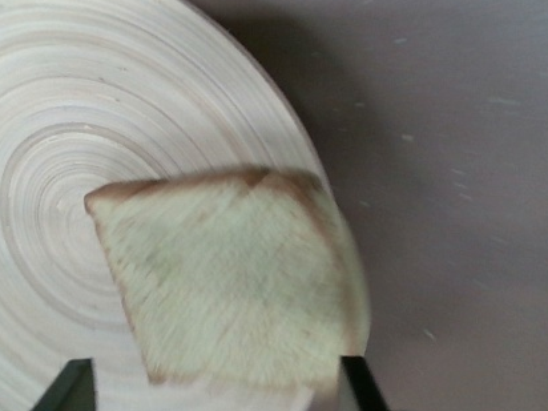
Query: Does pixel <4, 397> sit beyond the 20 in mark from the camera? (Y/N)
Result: N
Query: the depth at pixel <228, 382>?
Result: 10.5 in
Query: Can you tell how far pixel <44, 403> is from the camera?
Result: 4.9 in
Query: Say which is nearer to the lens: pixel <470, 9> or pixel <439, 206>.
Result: pixel <470, 9>
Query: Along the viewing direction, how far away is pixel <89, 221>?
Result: 11.6 in
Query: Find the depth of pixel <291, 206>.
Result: 8.4 in
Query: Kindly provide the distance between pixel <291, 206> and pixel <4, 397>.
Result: 10.2 in
